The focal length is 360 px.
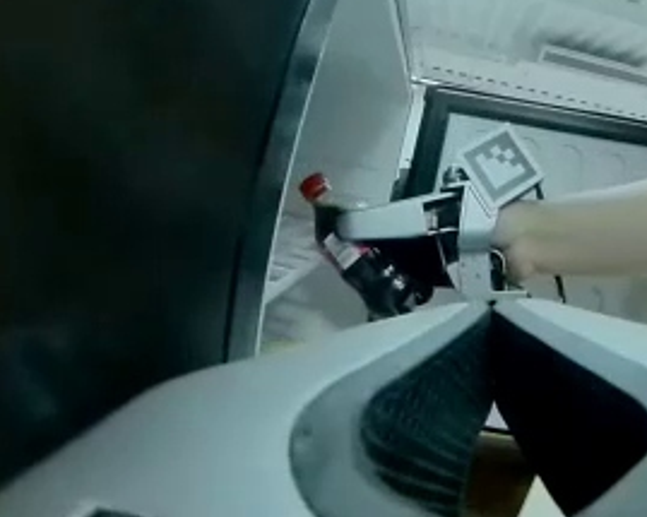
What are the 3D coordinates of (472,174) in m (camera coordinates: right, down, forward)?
(0.126, -0.069, 0.294)

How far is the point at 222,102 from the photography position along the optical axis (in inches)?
4.41

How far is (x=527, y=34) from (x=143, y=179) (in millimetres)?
3666

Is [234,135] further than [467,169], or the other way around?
[467,169]

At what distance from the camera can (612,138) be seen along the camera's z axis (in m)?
0.360

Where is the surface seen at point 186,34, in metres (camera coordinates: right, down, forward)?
(-0.051, -0.068, 0.112)

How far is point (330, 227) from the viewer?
370mm

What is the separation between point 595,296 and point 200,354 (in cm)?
47.6

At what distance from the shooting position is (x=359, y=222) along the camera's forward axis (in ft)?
1.165

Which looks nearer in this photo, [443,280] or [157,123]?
[157,123]

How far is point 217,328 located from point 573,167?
0.457 m

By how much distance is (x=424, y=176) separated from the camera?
1.509ft

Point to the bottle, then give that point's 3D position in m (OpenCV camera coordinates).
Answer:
(349, 253), at (0.025, -0.004, 0.370)

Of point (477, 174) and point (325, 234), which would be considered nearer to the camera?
point (477, 174)

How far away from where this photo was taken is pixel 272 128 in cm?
11.2

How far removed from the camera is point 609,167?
1.214 feet

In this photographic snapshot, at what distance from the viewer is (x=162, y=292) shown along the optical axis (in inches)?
5.02

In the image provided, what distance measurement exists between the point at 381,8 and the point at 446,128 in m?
0.260
